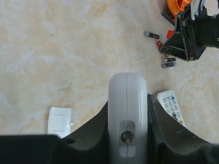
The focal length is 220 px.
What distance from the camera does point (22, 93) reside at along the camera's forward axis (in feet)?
1.073

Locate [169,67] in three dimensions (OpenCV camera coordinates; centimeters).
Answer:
(14.1, -3.3, 49.4)

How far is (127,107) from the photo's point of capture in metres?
0.089

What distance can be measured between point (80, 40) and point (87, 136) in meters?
0.327

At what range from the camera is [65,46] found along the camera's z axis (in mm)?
375

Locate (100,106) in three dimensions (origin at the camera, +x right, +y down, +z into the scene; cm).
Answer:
(-1.4, 4.3, 38.4)

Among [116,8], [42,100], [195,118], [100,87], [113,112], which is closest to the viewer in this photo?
[113,112]

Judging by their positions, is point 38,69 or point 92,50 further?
point 92,50

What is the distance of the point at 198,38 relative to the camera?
382 mm

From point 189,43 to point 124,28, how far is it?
0.455ft

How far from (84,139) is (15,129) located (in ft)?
0.868

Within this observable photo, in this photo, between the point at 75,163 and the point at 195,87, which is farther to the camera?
the point at 195,87

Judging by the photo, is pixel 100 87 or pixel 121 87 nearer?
pixel 121 87

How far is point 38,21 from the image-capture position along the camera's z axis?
362 millimetres

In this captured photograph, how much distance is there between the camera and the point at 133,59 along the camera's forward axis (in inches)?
17.53

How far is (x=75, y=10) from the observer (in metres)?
0.402

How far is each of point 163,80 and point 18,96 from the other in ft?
0.959

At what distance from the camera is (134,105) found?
89 millimetres

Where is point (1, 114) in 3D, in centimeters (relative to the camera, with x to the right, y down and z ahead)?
(-14.3, 4.3, 30.8)

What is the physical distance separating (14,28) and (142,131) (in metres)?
0.314

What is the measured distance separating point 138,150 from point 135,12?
1.425ft

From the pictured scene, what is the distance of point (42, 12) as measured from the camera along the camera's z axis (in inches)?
14.51

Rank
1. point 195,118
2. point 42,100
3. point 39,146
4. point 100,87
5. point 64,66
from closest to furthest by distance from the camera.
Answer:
point 39,146, point 42,100, point 64,66, point 100,87, point 195,118
